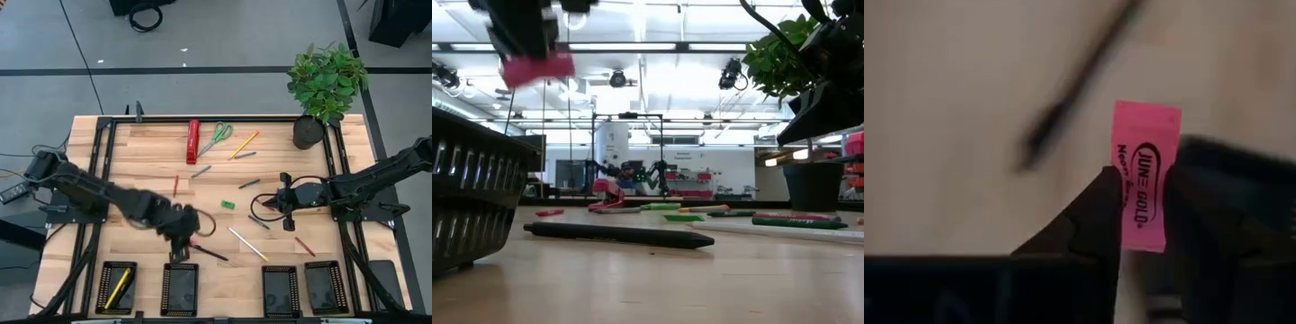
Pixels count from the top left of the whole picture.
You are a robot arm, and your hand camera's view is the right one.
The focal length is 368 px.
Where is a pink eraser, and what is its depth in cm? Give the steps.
Location: (1143, 177)
Opposite edges: (1135, 250), (1148, 104)
Span in the image = √((1148 − 1135)² + (250 − 104)²) = 147 px
Physical span ≈ 4.1 cm
Depth = focal length × physical span / span in the image = 368 × 4.1 / 147 = 10.3 cm
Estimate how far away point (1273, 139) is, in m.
0.287
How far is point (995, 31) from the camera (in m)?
0.216
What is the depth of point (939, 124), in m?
0.206
